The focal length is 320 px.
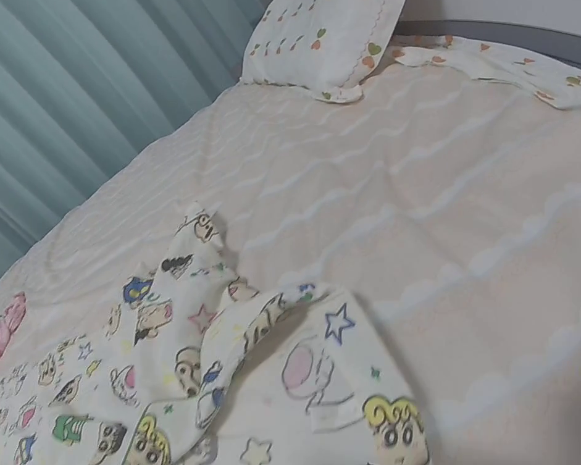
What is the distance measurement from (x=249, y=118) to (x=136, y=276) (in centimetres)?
45.8

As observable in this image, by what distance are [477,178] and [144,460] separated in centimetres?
34.8

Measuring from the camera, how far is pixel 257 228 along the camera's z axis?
1.157ft

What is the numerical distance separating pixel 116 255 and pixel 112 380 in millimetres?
301

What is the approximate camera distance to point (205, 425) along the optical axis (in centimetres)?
17.8

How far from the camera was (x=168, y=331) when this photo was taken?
0.826 ft

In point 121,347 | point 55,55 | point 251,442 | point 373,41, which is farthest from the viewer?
point 55,55

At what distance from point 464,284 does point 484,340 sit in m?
0.04

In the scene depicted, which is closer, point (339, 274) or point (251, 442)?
point (251, 442)

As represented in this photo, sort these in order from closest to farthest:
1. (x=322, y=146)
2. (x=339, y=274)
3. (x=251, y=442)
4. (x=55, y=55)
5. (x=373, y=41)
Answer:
(x=251, y=442) < (x=339, y=274) < (x=322, y=146) < (x=373, y=41) < (x=55, y=55)

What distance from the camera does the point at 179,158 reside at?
767mm

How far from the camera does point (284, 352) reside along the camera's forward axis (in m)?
0.20

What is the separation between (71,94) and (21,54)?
0.29m

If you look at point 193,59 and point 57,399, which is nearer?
point 57,399

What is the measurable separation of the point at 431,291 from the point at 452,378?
0.203ft

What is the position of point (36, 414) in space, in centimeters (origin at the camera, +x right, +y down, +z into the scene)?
(-30.1, 20.8, 26.0)

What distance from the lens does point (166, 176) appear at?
28.17 inches

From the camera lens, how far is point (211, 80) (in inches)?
56.38

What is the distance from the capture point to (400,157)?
1.134ft

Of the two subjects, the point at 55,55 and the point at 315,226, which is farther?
the point at 55,55

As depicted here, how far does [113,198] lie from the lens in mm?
871

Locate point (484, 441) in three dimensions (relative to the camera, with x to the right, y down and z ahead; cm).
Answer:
(10.1, 9.1, 12.8)

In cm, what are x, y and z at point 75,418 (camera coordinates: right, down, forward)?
(-20.6, 17.6, 22.8)
